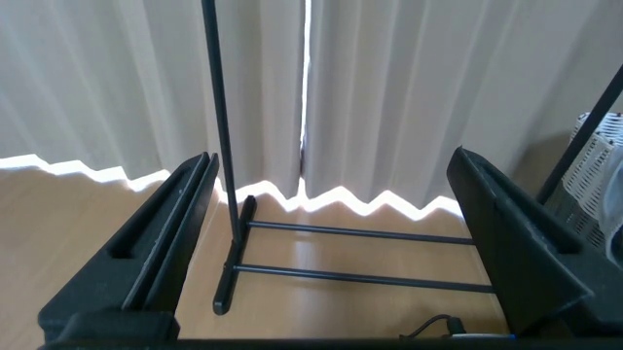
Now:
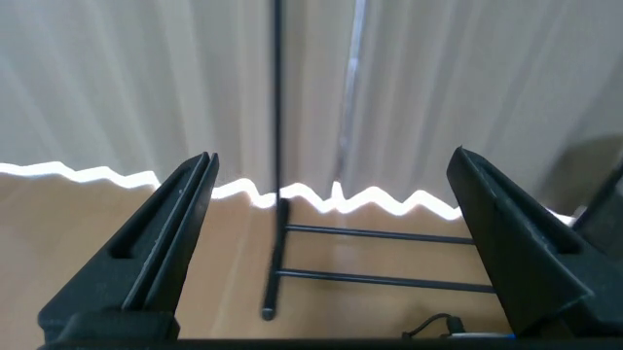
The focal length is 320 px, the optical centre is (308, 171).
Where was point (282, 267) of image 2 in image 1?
[241, 263]
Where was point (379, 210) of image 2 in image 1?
[345, 209]
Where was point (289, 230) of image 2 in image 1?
[252, 227]
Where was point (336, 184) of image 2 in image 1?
[301, 183]
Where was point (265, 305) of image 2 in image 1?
[217, 300]
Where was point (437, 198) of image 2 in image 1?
[403, 199]
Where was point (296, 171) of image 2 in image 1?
[262, 170]
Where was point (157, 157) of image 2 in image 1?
[126, 152]
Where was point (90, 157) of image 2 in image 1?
[62, 151]
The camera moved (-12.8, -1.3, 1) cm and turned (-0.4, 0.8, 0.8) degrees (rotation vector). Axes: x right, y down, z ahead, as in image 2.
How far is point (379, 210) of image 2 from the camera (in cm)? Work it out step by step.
Match in image 1: (345, 209)
Lens distortion: small
With the camera's turn undone = (345, 209) rotated by (0.4, -0.8, -0.8) degrees = (341, 206)
Parallax in x = 341 - 379 = -38 px
Pixels from centre = 341 - 308 = 33 px
Depth = (focal length * move right - pixels from centre * move ahead) / parallax = (320 * (-12.8) - 33 * 1) / (-38) = (-4096 - 33) / (-38) = -4129 / (-38) = 108.7 cm
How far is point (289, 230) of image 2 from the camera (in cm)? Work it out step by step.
Match in image 1: (252, 227)
Lens distortion: small
With the camera's turn undone = (252, 227) rotated by (0.4, -0.8, -0.8) degrees = (248, 226)
Parallax in x = 248 - 289 = -41 px
Pixels from centre = 248 - 308 = -60 px
Depth = (focal length * move right - pixels from centre * move ahead) / parallax = (320 * (-12.8) - (-60) * 1) / (-41) = (-4096 - (-60)) / (-41) = -4036 / (-41) = 98.4 cm
